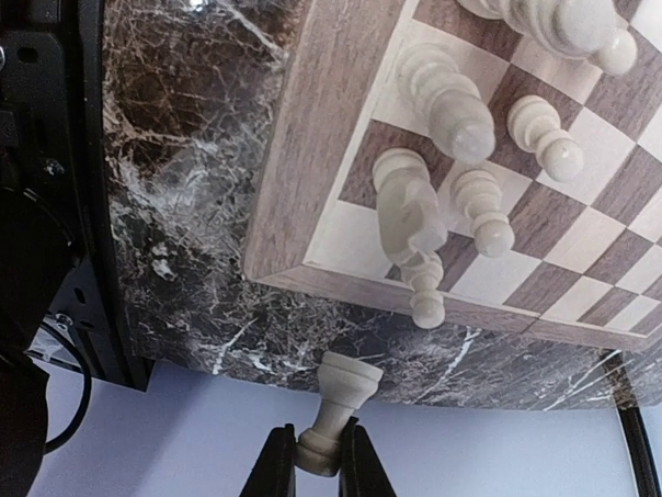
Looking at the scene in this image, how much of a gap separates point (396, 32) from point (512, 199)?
69 millimetres

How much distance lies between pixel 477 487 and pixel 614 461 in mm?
301

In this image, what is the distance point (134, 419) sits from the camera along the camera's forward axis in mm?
296

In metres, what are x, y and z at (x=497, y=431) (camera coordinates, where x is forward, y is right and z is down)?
(0.386, 0.201, 0.218)

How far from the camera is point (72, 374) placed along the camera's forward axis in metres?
0.296

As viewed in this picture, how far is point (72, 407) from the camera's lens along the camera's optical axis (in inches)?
10.92

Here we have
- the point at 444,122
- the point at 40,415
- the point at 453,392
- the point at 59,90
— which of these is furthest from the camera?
the point at 453,392

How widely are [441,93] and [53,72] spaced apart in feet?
0.444

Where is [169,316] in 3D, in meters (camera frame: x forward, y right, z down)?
(0.216, -0.100, 0.042)

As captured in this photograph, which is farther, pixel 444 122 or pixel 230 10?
pixel 230 10

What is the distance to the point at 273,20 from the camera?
0.333 ft

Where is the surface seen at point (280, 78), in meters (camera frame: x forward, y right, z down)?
(0.116, -0.017, -0.057)

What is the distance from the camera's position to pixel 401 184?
0.094m

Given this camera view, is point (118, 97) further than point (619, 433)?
No

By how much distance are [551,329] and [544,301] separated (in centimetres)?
3.1

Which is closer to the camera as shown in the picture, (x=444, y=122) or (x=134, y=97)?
(x=444, y=122)

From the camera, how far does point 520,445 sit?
382 mm

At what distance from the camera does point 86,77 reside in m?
0.109

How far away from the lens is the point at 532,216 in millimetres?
123

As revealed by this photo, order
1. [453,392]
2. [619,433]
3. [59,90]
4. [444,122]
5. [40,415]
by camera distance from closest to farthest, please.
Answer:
[444,122] < [40,415] < [59,90] < [453,392] < [619,433]

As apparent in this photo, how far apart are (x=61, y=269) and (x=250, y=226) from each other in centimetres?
9.2

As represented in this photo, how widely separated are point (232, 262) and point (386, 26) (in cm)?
13.2

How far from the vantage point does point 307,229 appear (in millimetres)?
131
